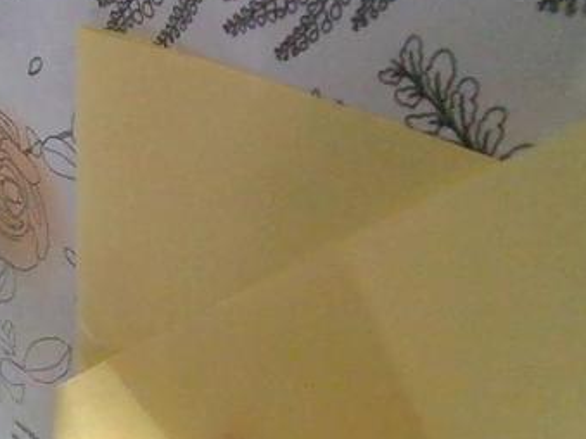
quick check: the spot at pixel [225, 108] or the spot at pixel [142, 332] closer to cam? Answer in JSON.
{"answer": "spot at pixel [225, 108]"}

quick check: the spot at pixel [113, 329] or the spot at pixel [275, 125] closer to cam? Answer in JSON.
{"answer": "spot at pixel [275, 125]"}

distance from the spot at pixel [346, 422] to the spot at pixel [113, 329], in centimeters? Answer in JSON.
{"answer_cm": 4.2}

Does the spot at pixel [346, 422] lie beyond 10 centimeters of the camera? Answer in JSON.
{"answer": false}

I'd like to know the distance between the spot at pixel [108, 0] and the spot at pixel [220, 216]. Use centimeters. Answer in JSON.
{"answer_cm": 3.1}

